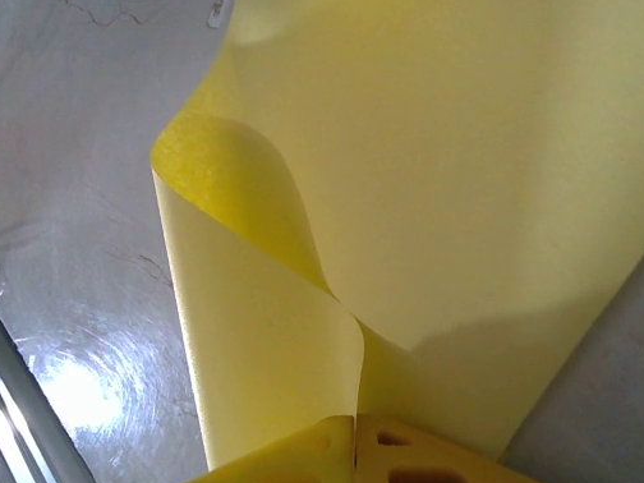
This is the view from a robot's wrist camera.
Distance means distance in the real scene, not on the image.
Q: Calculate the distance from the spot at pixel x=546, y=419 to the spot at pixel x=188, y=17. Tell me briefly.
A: About 119 millimeters, straight-line.
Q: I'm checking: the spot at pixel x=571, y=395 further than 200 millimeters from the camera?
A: Nope.
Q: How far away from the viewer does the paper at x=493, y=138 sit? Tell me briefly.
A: Close to 75 millimeters.
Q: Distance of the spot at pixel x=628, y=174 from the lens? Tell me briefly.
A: Estimated at 62 millimeters.
